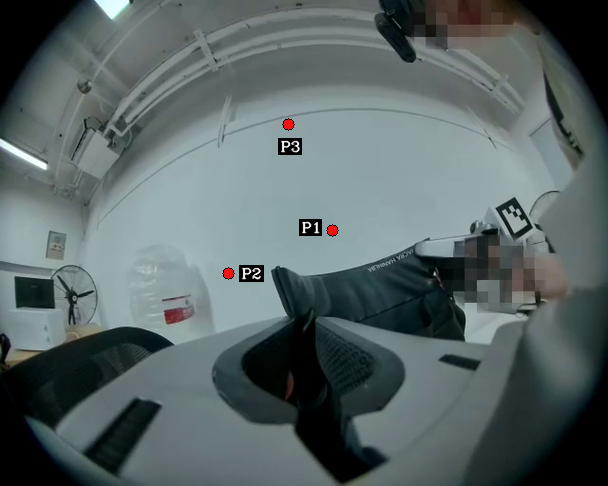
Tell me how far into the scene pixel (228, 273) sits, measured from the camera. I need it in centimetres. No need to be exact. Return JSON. {"result_cm": 62}
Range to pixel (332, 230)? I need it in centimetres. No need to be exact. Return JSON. {"result_cm": 60}
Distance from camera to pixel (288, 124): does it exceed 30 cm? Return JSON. {"result": true}
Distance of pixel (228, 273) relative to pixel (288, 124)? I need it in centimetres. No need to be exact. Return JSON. {"result_cm": 93}
